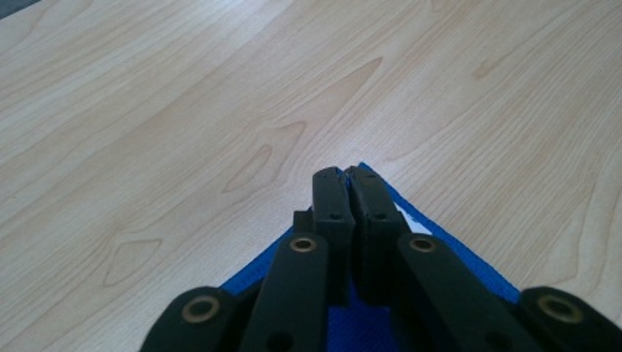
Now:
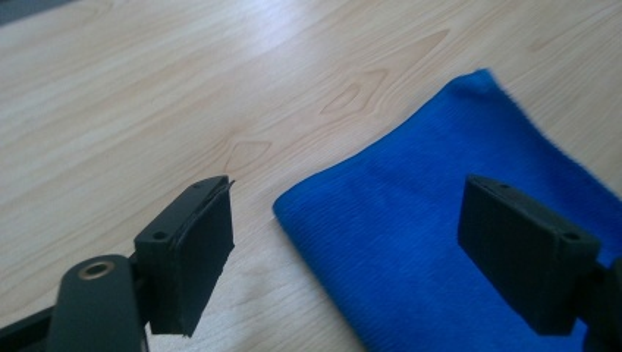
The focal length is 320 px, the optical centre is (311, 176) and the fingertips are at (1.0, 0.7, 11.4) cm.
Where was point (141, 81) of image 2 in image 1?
[0, 167]
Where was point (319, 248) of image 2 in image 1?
out of view
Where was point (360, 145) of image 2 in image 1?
[268, 233]
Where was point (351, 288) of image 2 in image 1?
out of view
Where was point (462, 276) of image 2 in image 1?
out of view
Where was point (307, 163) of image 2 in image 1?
[205, 263]
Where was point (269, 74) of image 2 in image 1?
[162, 142]
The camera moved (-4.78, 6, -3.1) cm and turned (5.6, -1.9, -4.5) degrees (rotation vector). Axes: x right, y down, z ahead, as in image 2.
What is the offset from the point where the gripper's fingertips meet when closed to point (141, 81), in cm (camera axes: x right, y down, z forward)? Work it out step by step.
Match in image 1: (0, 167)
Lens distortion: small
Corrected for the turn = (0, 167) rotated by (-5.6, 1.9, 4.5) degrees = (21, 175)
Shift in x = 21 - 141 = -120 px
Pixels from centre = 21 - 311 = -290 px
Depth = (focal length × move right - pixels from centre × move ahead) / shift = (320 × (-4.78) - (-290) × (-3.1)) / (-120) = (-1529.6 - 899) / (-120) = -2428.6 / (-120) = 20.2 cm
Right of the camera = (x - centre x) × depth / focal length = (141 - 311) × 20.2 / 320 = -10.7 cm
Down from the camera = (y - centre y) × depth / focal length = (81 - 176) × 20.2 / 320 = -6.0 cm
From the fingertips = (right, down, depth) - fingertips = (-10.7, -6.0, 20.2) - (1.0, 0.7, 11.4) = (-11.7, -6.7, 8.8) cm
Would closing now pinch that exact spot? no
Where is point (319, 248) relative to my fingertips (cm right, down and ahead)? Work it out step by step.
Match in image 1: out of view, so can't triangulate
Estimated depth ≈ 15.0 cm
Right of the camera = (x - centre x) × depth / focal length = (319 - 311) × 15.0 / 320 = 0.4 cm
Down from the camera = (y - centre y) × depth / focal length = (248 - 176) × 15.0 / 320 = 3.4 cm
From the fingertips = (right, down, depth) - fingertips = (0.4, 3.4, 15.0) - (1.0, 0.7, 11.4) = (-0.6, 2.7, 3.6) cm
Would closing now pinch that exact spot? no
